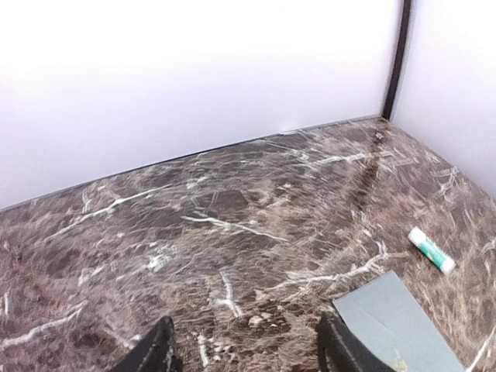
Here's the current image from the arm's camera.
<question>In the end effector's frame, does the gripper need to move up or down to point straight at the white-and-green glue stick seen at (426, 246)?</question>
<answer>down</answer>
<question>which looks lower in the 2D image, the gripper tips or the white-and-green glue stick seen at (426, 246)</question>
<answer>the gripper tips</answer>
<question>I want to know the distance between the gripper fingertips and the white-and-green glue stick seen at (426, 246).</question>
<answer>36.9 centimetres</answer>
